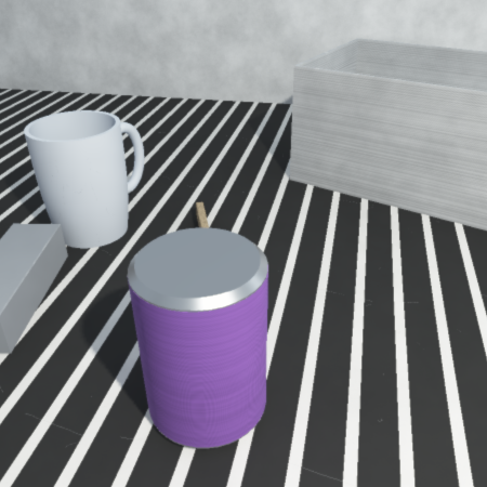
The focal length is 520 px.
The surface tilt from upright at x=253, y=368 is 0 deg.
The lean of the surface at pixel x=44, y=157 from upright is 1 deg.
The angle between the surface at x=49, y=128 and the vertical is 0 deg.
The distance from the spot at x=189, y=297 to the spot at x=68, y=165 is 24.4 centimeters.
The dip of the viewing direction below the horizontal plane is 32 deg.
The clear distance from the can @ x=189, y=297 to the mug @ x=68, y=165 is 17.5 centimeters.
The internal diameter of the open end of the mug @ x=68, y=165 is 7.4 centimeters.
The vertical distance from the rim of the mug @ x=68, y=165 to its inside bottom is 10.3 centimeters.
